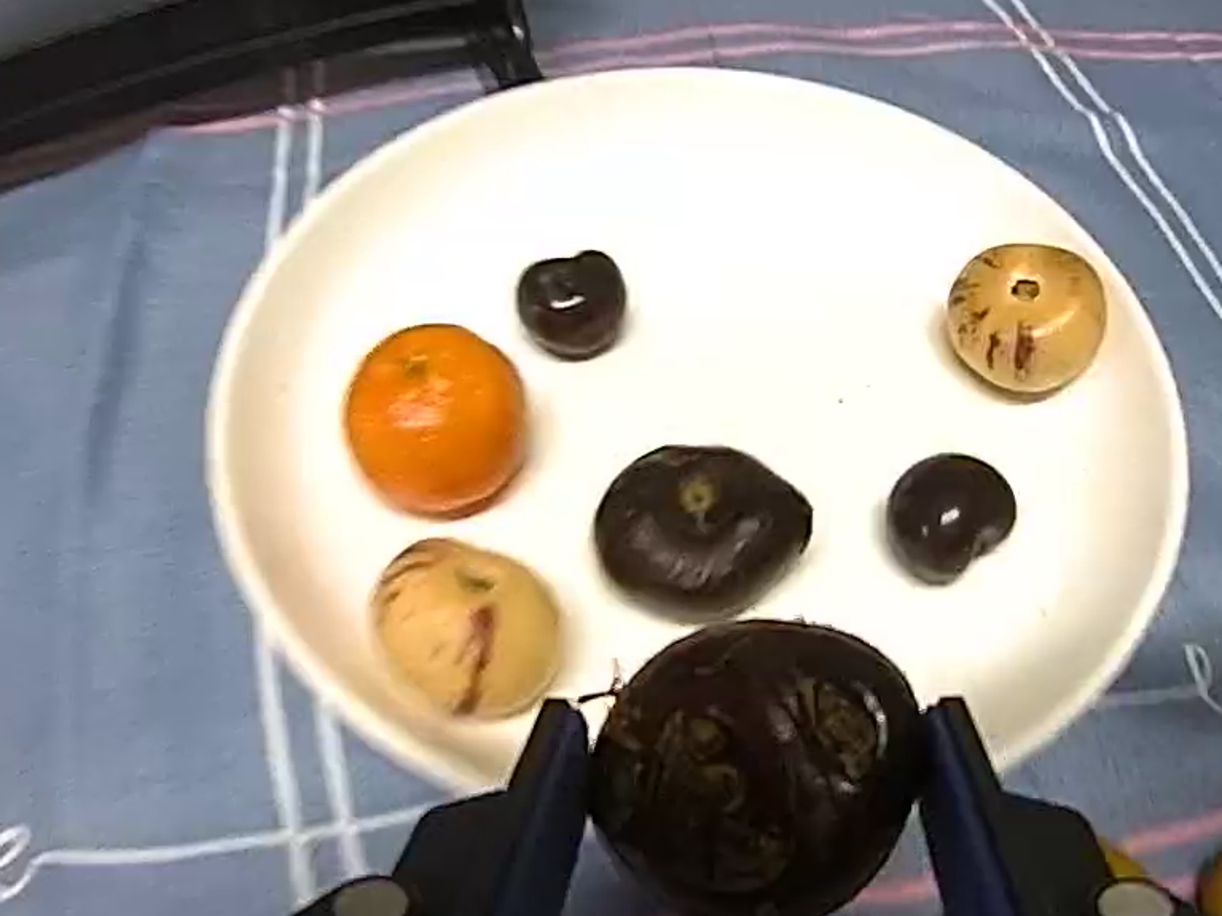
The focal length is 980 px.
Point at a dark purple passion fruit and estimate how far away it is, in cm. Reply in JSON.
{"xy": [759, 776], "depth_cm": 11.1}
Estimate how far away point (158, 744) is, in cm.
19.9
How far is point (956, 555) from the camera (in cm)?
23.2
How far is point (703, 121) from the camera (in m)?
0.316
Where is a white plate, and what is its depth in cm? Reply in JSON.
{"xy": [751, 147], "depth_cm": 31.6}
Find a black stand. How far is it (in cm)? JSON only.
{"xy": [166, 42], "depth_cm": 29.3}
